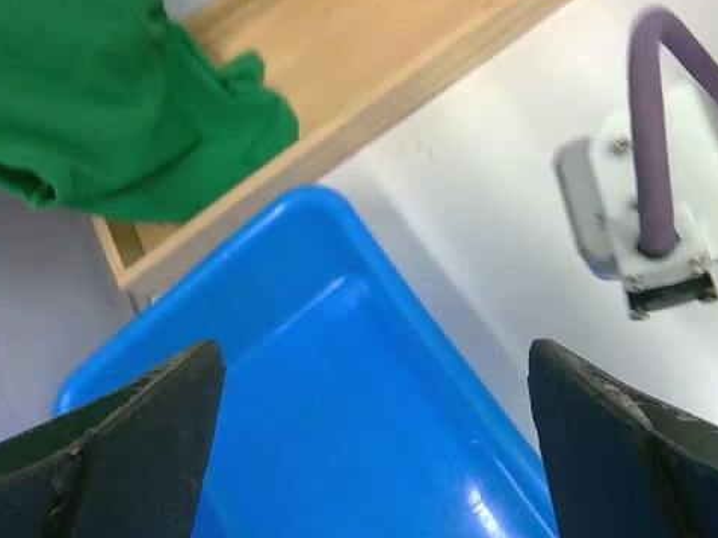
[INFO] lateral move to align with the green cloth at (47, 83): 24.8 cm left.
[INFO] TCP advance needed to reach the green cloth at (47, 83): 31.4 cm.
